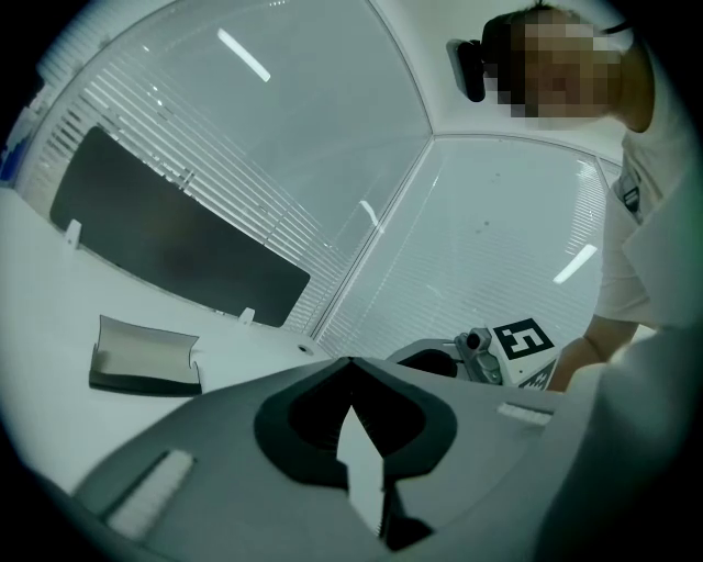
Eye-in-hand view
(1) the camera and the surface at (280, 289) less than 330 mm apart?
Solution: No
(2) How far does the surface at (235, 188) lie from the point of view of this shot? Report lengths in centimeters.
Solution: Its depth is about 38.3 cm.
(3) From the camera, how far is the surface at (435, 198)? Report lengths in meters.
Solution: The surface at (435, 198) sits about 0.778 m away.
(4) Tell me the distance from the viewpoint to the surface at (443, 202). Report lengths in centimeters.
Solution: 74.3 cm.
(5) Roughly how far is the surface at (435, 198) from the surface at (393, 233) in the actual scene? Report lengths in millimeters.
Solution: Best guess: 301 mm.
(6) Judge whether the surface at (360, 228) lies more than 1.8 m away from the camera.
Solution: No
